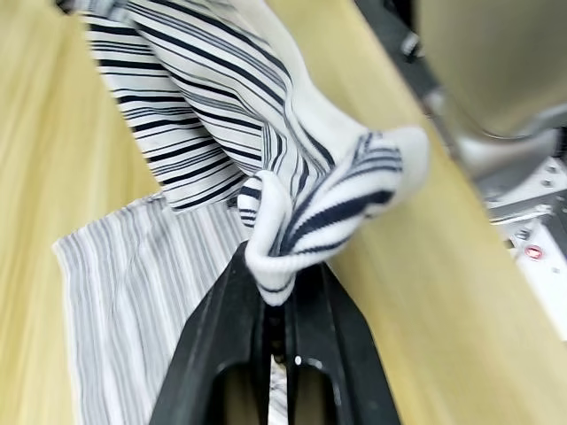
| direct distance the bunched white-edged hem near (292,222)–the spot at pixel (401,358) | 182 mm |
